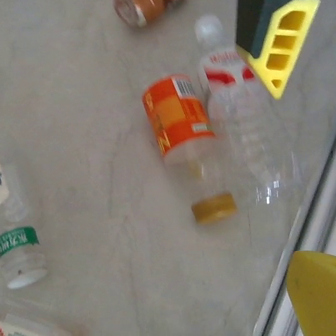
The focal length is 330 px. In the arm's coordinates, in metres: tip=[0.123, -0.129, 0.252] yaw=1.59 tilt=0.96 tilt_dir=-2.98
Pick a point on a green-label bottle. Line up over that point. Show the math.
Green-label bottle: pixel (4, 211)
Spot straight below the gripper: (180, 304)
Gap right in the picture ~ -0.161 m
Gap up in the picture ~ 0.082 m
Picture right, in the arm's axes = (cos(yaw), sin(yaw)) = (cos(1.59), sin(1.59)) = (-0.019, 1.000)
Picture up, in the arm's axes = (-sin(yaw), cos(yaw)) = (-1.000, -0.019)
Move = gap right * picture right + gap up * picture up = -0.161 * (-0.019, 1.000) + 0.082 * (-1.000, -0.019) = (-0.079, -0.163) m
Target = tip + move = (0.123, -0.129) + (-0.079, -0.163) = (0.044, -0.292) m
Distance to move = sqrt((-0.079)**2 + (-0.163)**2) = 0.181 m
Lined up to begin with (within 0.02 m)? 0.181 >= 0.02, so no
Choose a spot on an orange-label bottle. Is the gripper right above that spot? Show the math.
Orange-label bottle: pixel (179, 115)
Spot straight below the gripper: (180, 304)
Gap right in the picture ~ 0.015 m
Gap up in the picture ~ 0.165 m
Picture right, in the arm's axes = (cos(yaw), sin(yaw)) = (cos(1.59), sin(1.59)) = (-0.019, 1.000)
Picture up, in the arm's axes = (-sin(yaw), cos(yaw)) = (-1.000, -0.019)
Move = gap right * picture right + gap up * picture up = 0.015 * (-0.019, 1.000) + 0.165 * (-1.000, -0.019) = (-0.165, 0.012) m
Target = tip + move = (0.123, -0.129) + (-0.165, 0.012) = (-0.042, -0.117) m
Distance to move = sqrt((-0.165)**2 + 0.012**2) = 0.165 m
Lined up (within 0.02 m)? 0.165 >= 0.02, so no
